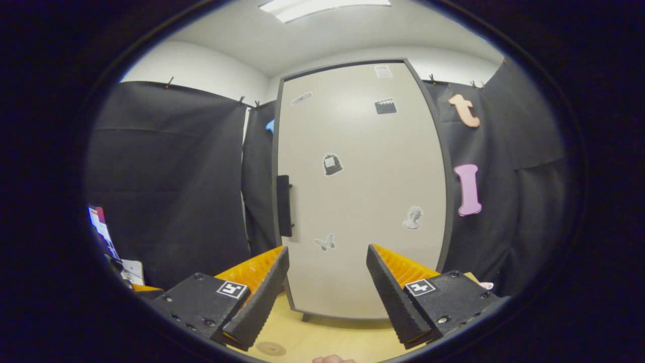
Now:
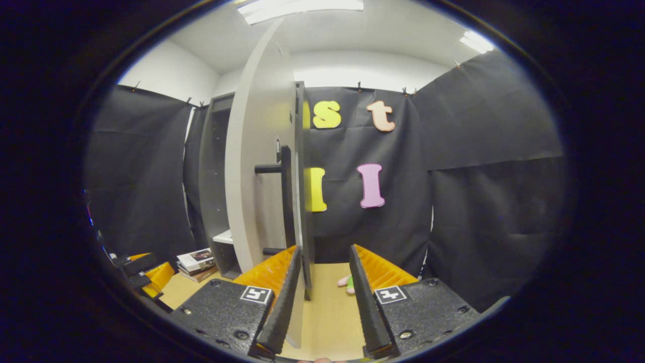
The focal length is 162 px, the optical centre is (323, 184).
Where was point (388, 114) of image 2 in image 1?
[470, 108]
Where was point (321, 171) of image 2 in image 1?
hidden
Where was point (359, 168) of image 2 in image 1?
[456, 170]
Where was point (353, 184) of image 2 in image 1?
[452, 189]
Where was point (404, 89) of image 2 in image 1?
[473, 83]
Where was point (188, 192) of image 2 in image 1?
[248, 201]
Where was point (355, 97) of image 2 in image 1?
[433, 90]
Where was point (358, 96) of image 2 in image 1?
[435, 89]
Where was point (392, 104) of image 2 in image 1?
[470, 97]
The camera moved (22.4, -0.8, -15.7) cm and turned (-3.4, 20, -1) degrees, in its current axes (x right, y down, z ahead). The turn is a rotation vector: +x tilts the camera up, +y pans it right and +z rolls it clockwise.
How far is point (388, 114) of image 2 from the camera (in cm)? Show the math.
Same point in image 1: (470, 108)
Lens distortion: too large to triangulate
Estimated depth ≈ 100.3 cm
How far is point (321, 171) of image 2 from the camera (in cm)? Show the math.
Same point in image 1: hidden, so can't triangulate
Estimated depth ≈ 105.9 cm
